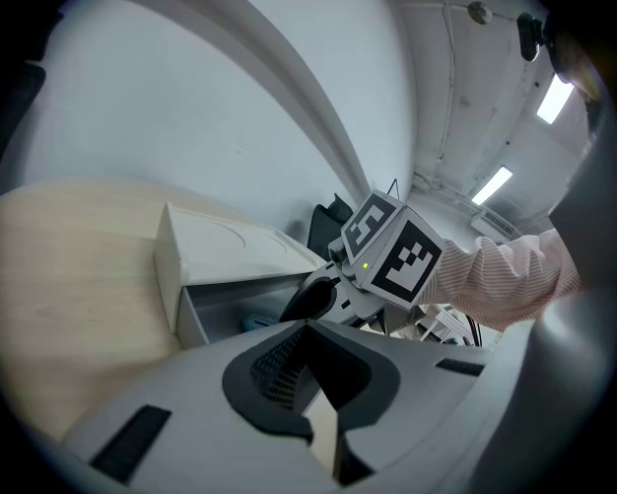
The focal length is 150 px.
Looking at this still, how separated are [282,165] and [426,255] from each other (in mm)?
883

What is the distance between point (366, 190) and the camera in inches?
61.86

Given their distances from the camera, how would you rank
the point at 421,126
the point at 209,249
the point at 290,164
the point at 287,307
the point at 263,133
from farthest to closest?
the point at 421,126
the point at 290,164
the point at 263,133
the point at 287,307
the point at 209,249

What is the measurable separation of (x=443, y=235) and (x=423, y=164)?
1.751m

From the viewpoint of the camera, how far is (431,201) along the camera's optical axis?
308.2 centimetres

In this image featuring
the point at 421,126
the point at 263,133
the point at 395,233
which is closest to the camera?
the point at 395,233

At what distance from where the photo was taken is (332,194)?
131.6cm

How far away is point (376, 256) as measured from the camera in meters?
0.101

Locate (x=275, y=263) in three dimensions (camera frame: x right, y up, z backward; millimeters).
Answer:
(-49, -25, -217)

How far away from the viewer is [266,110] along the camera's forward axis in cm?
54.0

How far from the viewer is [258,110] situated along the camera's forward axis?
51.9 centimetres

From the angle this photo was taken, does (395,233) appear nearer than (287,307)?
Yes

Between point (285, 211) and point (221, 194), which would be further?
point (285, 211)

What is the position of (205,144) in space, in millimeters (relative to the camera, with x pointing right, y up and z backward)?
(-427, 425, -466)

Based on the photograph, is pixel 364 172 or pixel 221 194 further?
pixel 364 172

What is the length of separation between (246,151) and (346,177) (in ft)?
3.219

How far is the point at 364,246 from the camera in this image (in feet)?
0.388

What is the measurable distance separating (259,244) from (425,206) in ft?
14.203

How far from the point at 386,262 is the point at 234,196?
0.801m

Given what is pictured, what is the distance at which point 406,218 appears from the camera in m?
0.093

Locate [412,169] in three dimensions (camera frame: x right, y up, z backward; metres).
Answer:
(2.172, 1.614, -2.519)

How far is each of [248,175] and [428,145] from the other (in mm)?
3008

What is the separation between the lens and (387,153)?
1334mm
